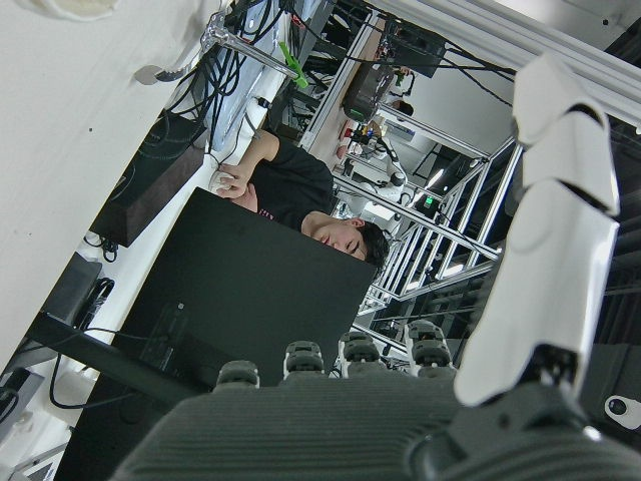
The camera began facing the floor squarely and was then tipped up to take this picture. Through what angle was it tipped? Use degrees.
89
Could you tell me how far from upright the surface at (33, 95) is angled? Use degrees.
90
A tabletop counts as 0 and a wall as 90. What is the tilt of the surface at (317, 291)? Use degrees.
84
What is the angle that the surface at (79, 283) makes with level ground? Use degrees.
8
